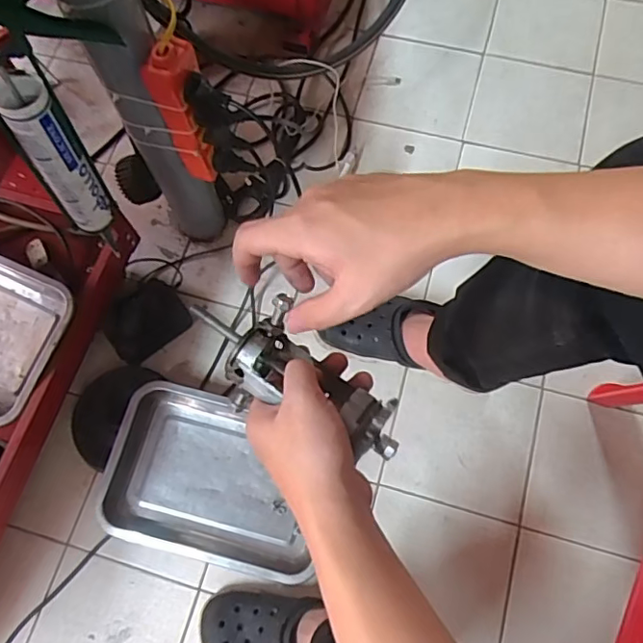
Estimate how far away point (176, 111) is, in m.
0.639
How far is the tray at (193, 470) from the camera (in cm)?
77.9
